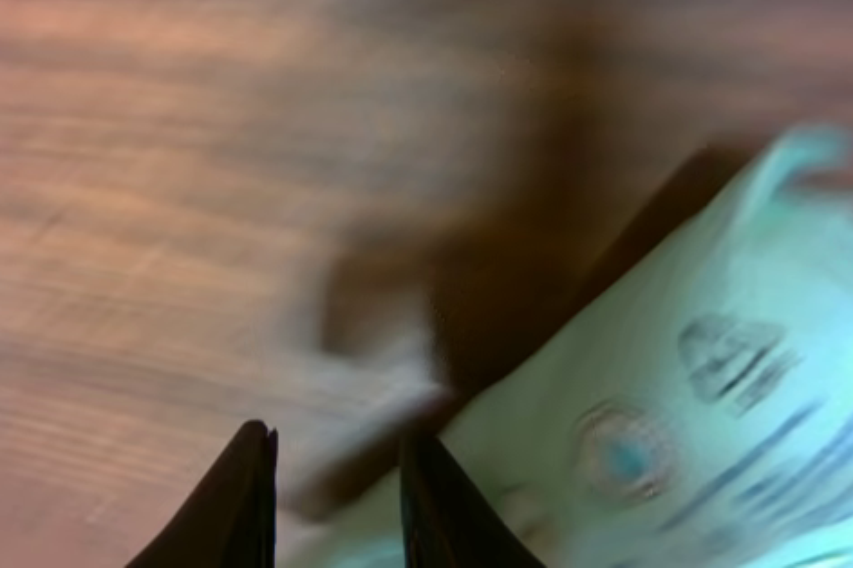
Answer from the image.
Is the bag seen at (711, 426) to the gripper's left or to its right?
Right
